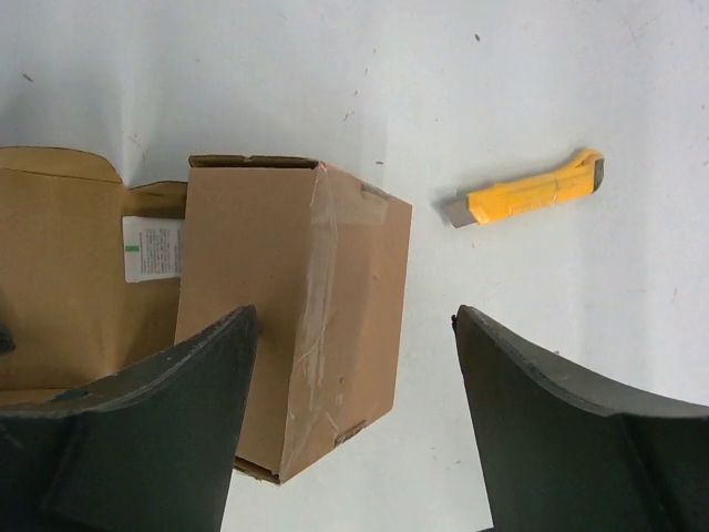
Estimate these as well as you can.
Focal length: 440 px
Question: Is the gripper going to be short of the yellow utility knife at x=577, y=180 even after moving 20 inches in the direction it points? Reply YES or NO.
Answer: NO

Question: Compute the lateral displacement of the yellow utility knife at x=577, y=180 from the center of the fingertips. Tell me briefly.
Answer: 6.3 inches to the right, approximately.

